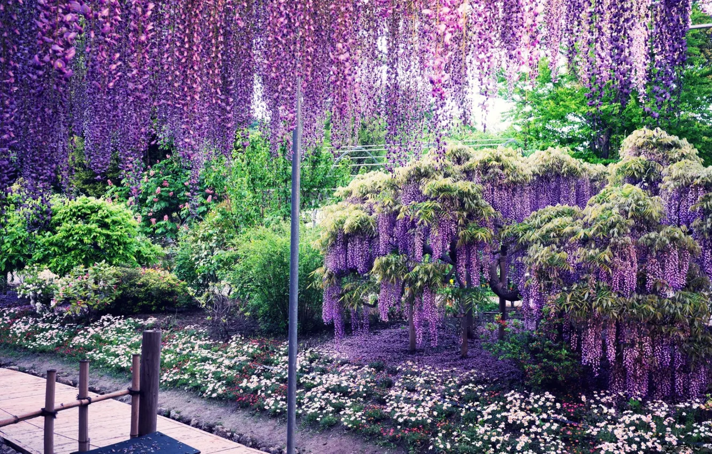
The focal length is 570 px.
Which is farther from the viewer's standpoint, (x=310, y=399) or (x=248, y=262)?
(x=248, y=262)

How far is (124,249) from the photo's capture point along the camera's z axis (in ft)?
40.2

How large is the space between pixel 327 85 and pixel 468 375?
13.7ft

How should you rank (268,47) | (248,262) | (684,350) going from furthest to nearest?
(248,262) > (684,350) > (268,47)

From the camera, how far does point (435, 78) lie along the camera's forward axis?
3.12 meters

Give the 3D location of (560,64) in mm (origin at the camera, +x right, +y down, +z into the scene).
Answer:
(5643, -4466, 15688)

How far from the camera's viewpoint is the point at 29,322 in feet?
36.1

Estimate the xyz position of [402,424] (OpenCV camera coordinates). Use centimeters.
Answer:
(46, 196, 565)

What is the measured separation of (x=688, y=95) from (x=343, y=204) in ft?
34.1

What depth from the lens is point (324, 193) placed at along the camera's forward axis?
1322 centimetres

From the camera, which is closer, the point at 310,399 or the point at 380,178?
the point at 310,399

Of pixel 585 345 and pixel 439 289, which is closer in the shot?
pixel 585 345

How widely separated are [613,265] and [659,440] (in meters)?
1.67

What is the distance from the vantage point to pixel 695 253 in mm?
5871

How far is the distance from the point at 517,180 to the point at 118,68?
534 centimetres

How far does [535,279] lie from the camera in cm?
615

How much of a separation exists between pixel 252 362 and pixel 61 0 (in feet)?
20.0

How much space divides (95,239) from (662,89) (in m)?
11.1

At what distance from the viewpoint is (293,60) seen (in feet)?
11.5

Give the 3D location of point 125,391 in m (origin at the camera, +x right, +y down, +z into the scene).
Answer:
(-1.73, 1.24, 4.28)

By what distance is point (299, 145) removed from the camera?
4.15 meters

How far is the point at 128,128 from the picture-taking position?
4156 mm

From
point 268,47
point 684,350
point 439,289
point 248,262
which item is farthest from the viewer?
point 248,262
